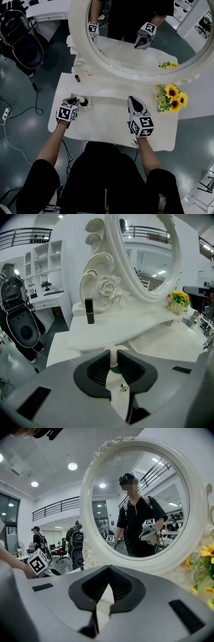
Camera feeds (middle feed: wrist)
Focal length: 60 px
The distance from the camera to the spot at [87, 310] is 0.165 meters.
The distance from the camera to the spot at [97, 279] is 0.171 meters.
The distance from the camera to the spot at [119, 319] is 0.221 meters.
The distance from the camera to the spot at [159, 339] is 0.245 meters.
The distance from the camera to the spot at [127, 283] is 0.195 meters.
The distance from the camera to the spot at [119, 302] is 0.242 meters.
